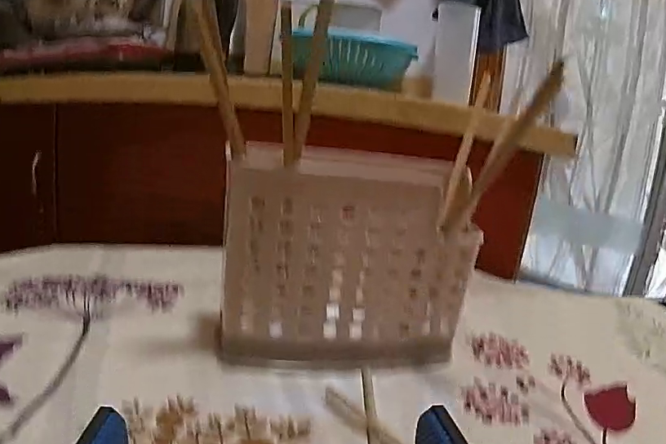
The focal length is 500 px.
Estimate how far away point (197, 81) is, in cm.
63.2
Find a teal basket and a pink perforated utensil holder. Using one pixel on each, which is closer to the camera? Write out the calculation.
Teal basket: pixel (357, 58), depth ≈ 87.2 cm
Pink perforated utensil holder: pixel (339, 268), depth ≈ 32.3 cm
Depths: 32.3 < 87.2
Closer: pink perforated utensil holder
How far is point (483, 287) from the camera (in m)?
0.533
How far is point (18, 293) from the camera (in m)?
0.415
